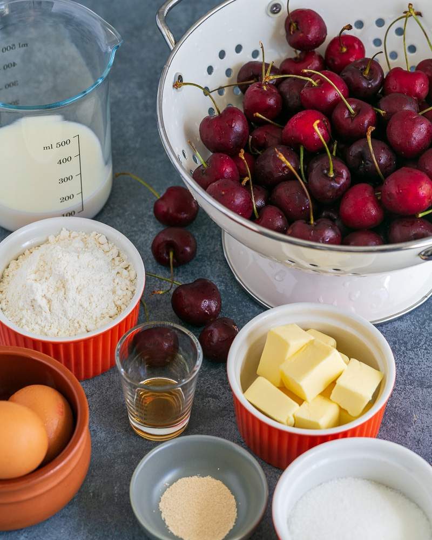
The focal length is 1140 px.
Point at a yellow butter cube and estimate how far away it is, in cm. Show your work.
Location: (312, 370)
Edges: (286, 386), (338, 352)
Span in pixels = √((338 − 286)² + (386 − 352)²) = 62 px
True span ≈ 3.2 cm
Depth = focal length × true span ÷ span in pixels = 1140 × 3.2 ÷ 62 = 58.8 cm
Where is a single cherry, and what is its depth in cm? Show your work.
Location: (197, 302)
Edges: (171, 303), (221, 300)
Span in pixels = √((221 − 171)² + (303 − 300)²) = 50 px
True span ≈ 2.9 cm
Depth = focal length × true span ÷ span in pixels = 1140 × 2.9 ÷ 50 = 66.1 cm
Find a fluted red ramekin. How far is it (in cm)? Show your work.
Location: (348, 342)
Edges: (240, 431), (371, 324)
Span in pixels = √((371 − 240)² + (431 − 324)²) = 169 px
True span ≈ 9.0 cm
Depth = focal length × true span ÷ span in pixels = 1140 × 9.0 ÷ 169 = 60.7 cm
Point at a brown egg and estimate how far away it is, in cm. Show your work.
Location: (48, 414)
Edges: (32, 384), (65, 445)
Span in pixels = √((65 − 32)² + (445 − 384)²) = 69 px
True span ≈ 3.5 cm
Depth = focal length × true span ÷ span in pixels = 1140 × 3.5 ÷ 69 = 57.8 cm
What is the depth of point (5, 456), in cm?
53.5
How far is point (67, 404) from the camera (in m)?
0.579
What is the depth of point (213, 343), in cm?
64.0
